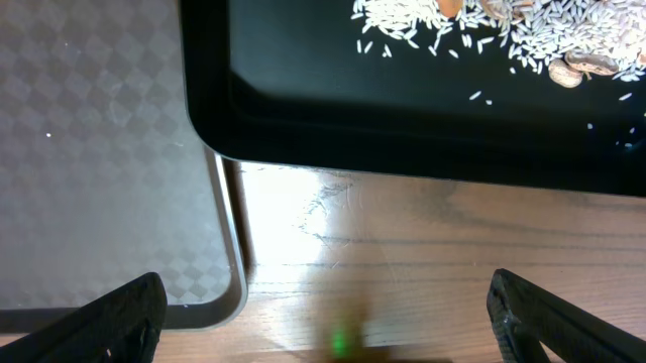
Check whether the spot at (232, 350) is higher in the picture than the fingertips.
No.
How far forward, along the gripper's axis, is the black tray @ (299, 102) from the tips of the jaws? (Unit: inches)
4.7 in.
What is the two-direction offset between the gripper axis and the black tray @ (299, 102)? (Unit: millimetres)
Left by 13 mm; up by 34 mm.
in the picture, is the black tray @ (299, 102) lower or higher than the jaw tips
Higher.
